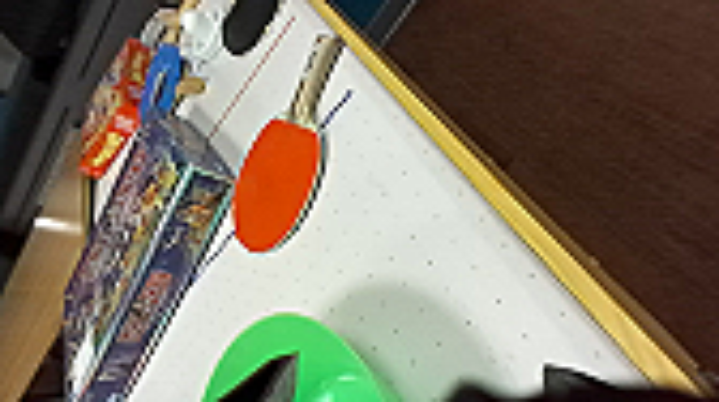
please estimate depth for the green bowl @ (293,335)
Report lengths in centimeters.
That's 27.3 cm.
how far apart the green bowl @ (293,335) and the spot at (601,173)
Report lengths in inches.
Just about 36.2 in.
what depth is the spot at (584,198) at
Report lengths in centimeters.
Estimated at 93.8 cm.
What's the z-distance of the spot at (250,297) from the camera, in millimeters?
I'd say 418 mm.
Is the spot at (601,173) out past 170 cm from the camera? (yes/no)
no
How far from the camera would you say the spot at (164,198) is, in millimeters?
That's 480 mm.
